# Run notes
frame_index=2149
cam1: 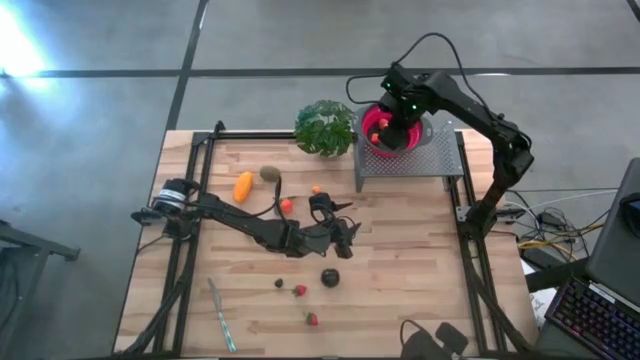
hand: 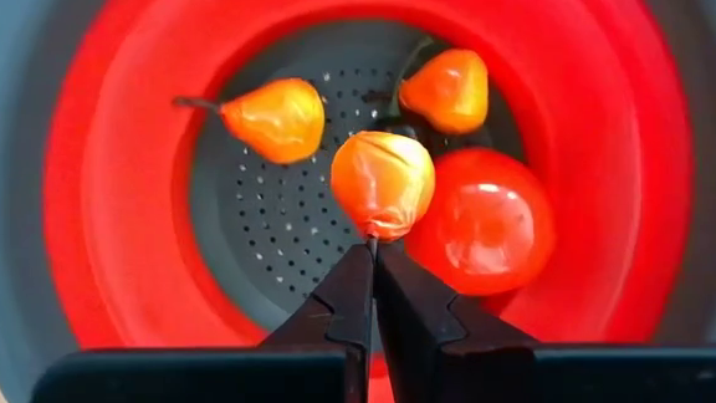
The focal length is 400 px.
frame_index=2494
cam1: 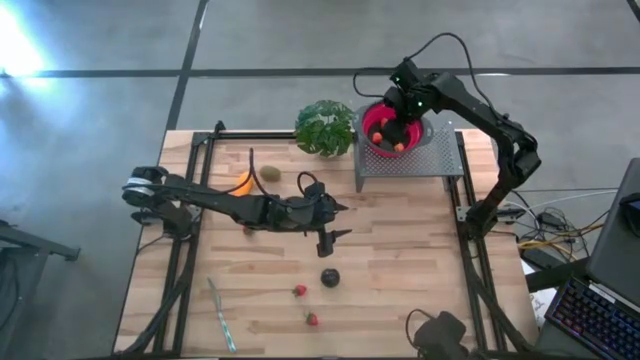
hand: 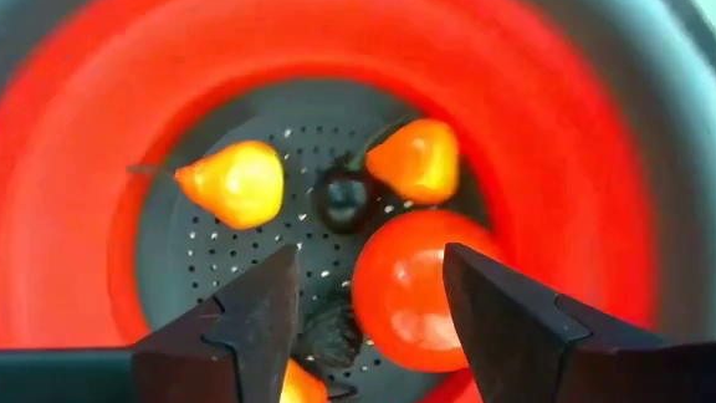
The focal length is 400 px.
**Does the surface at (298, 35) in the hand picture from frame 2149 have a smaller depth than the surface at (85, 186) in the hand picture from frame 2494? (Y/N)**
N

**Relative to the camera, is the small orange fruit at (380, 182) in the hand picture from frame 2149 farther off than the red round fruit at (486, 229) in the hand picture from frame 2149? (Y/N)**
N

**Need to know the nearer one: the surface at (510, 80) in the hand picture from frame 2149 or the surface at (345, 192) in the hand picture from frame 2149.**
the surface at (345, 192) in the hand picture from frame 2149

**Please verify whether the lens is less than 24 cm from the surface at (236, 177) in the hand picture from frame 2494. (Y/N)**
Y

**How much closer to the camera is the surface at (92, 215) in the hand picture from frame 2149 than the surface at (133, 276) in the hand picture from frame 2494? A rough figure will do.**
3 cm

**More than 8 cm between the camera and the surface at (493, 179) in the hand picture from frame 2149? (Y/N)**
Y

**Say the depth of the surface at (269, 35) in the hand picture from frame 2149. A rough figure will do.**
14 cm

